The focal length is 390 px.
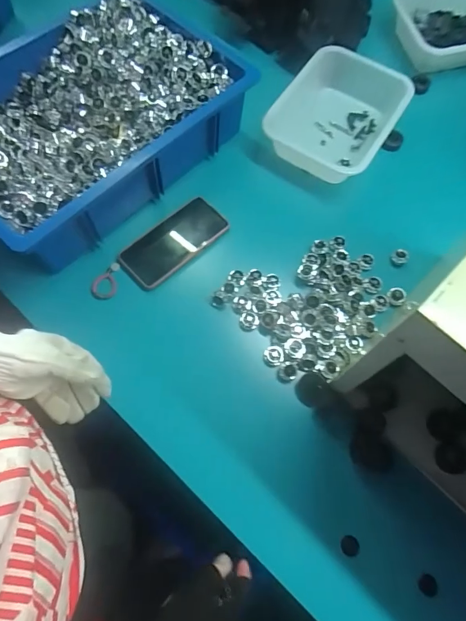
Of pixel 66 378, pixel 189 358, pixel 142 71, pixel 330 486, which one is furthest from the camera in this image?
pixel 142 71

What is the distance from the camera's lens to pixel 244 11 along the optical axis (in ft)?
2.605

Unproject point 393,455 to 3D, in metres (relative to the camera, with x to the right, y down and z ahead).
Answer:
(0.211, 0.191, 0.517)

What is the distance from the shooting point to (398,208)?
76.5 cm

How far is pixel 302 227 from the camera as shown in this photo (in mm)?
743

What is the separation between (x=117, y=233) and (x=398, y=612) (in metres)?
0.633

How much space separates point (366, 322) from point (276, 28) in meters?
0.630

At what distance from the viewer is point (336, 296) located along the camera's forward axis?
59.5 centimetres

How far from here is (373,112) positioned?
0.767m

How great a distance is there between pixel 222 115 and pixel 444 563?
0.684 metres

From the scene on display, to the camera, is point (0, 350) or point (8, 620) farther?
point (0, 350)

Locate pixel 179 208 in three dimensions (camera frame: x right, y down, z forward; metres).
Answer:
(-0.089, -0.168, 0.649)

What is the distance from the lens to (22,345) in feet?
1.313

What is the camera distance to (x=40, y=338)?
42.0cm

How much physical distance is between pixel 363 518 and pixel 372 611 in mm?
94

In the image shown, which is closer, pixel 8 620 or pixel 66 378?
pixel 8 620

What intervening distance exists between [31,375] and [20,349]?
0.099ft

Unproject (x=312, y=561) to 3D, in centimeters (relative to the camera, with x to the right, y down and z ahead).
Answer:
(9.4, 29.7, 46.6)

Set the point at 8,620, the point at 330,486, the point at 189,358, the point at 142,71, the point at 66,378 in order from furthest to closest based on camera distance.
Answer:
the point at 142,71 → the point at 189,358 → the point at 330,486 → the point at 66,378 → the point at 8,620

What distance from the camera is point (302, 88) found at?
0.765 m

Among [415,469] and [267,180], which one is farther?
[267,180]

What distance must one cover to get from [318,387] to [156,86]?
1.758ft

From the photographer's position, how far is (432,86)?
844 mm
